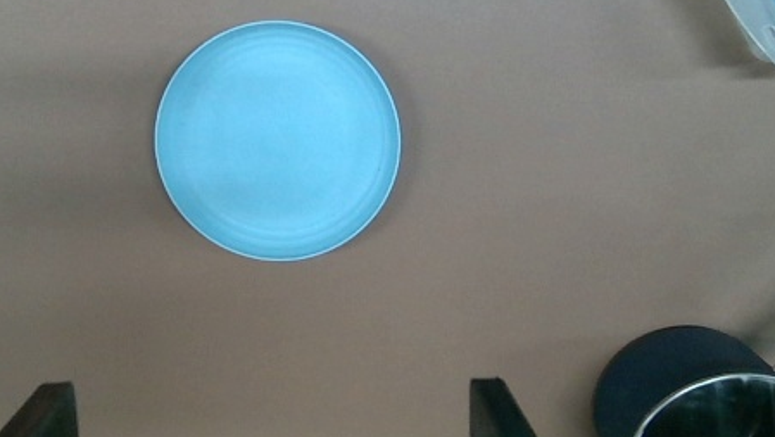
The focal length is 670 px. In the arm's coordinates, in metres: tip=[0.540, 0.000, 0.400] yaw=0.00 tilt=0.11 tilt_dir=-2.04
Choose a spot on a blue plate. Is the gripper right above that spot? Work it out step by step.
Blue plate: pixel (275, 126)
Spot straight below the gripper: (326, 112)
Error right in the picture ≈ -0.044 m
Error up in the picture ≈ -0.011 m
Picture right, in the arm's axes = (cos(yaw), sin(yaw)) = (cos(0.00), sin(0.00)) = (1.000, 0.000)
Picture up, in the arm's axes = (-sin(yaw), cos(yaw)) = (0.000, 1.000)
Move = error right * picture right + error up * picture up = -0.044 * (1.000, 0.000) + (-0.011) * (0.000, 1.000) = (-0.044, -0.011) m
Goal = tip + move = (0.540, 0.000) + (-0.044, -0.011) = (0.496, -0.011) m
Length of the move = sqrt((-0.044)^2 + (-0.011)^2) = 0.045 m
Lined up (within 0.02 m)? 0.045 >= 0.02, so no
